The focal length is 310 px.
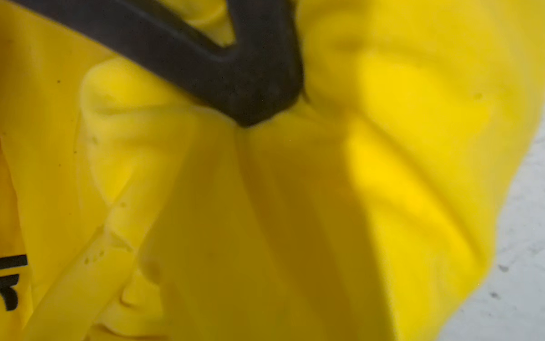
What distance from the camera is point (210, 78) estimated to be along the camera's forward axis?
59 mm

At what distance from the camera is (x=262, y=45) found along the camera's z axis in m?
0.055

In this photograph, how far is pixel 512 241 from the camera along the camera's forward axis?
0.087m

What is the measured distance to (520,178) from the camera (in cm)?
8.3

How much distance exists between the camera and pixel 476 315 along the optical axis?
0.094 metres

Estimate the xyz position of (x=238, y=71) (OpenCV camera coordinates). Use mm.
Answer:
(-7, -18, 58)

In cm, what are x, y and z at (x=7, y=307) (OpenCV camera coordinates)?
(-13.2, 6.2, 16.4)

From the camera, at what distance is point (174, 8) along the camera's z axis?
54 mm

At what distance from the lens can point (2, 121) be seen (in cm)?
14.6

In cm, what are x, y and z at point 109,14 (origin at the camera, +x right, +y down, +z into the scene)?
(-2.9, -2.6, 5.2)

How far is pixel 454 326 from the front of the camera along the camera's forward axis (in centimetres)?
9.7

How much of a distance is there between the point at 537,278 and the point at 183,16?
108mm

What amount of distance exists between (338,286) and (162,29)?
52 mm

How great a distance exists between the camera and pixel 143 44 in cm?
5.5
